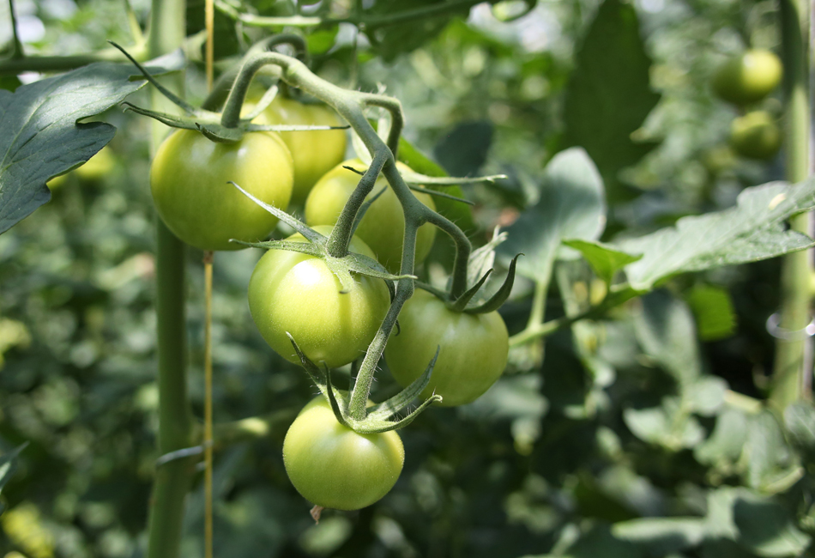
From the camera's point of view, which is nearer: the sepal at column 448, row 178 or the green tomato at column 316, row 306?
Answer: the green tomato
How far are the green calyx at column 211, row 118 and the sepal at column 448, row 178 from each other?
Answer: around 9.4cm
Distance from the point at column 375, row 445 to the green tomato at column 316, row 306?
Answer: around 5.1cm
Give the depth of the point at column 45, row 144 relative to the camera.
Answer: around 30.0cm
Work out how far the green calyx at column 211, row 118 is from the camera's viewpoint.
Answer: around 31.1cm
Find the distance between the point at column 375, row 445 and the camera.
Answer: around 27.7cm
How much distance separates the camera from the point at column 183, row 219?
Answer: around 30.8cm
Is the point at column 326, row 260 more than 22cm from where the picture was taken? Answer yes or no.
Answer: yes
